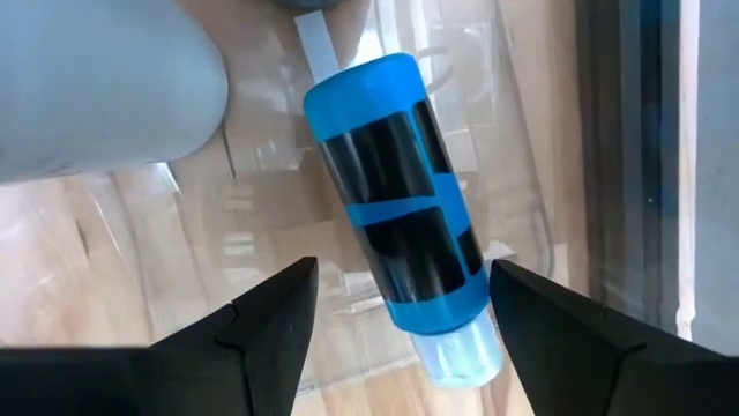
### Depth to the spot at pixel <443, 282>, please. A rough figure will do.
The distance from the camera to the spot at pixel <443, 282> is 9cm.

### depth of the spot at pixel <442, 377>
A rough figure will do.
The spot at pixel <442, 377> sits 10cm from the camera.

### Measure how far the spot at pixel <180, 297> and the spot at pixel <200, 136> are from each other. A rough figure will do.
The spot at pixel <180, 297> and the spot at pixel <200, 136> are 6cm apart.

### What's the straight distance from the spot at pixel <568, 44> over to the spot at pixel <266, 72>? A rough figure will do.
The straight-line distance between the spot at pixel <568, 44> and the spot at pixel <266, 72> is 10cm.

### Estimate the true distance between the spot at pixel <443, 282> and the spot at pixel <442, 377>. A rough figure will do.
Between the spot at pixel <443, 282> and the spot at pixel <442, 377>, the distance is 3cm.

### What's the depth of the spot at pixel <180, 297> in this frame? A rough figure will do.
In camera coordinates, the spot at pixel <180, 297> has a depth of 13cm.

### Is the separation between the spot at pixel <568, 44> and the camera under 8cm?
no

